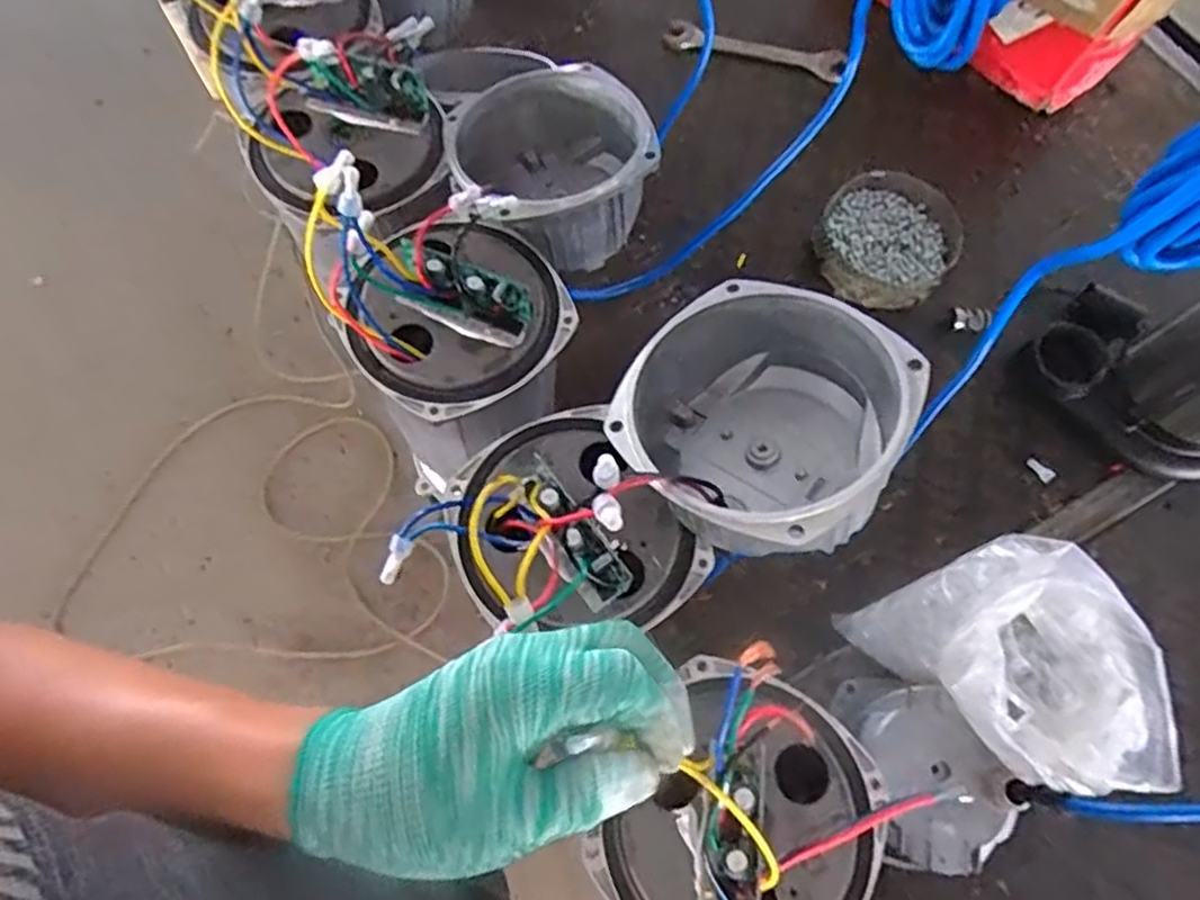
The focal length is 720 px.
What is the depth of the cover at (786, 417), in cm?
37.8
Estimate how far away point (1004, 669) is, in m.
0.444
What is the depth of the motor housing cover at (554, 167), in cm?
50.3
